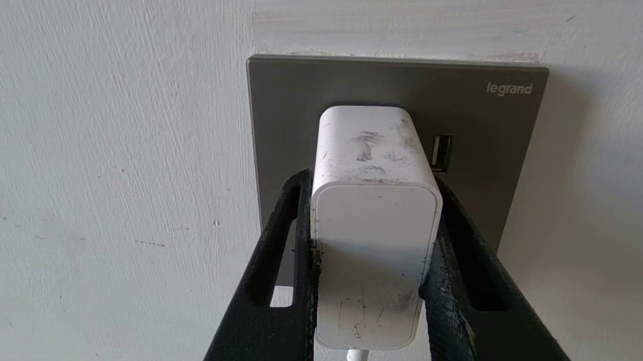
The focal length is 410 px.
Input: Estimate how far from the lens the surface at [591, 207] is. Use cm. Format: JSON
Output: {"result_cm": 15.6}
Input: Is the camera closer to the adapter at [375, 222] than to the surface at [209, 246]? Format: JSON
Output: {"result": true}
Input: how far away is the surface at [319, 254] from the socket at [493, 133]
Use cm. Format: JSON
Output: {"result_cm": 7.2}
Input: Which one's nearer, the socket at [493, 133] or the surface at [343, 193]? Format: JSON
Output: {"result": "surface at [343, 193]"}
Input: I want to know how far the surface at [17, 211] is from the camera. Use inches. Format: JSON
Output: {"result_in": 6.8}
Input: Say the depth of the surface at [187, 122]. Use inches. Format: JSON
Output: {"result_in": 5.9}
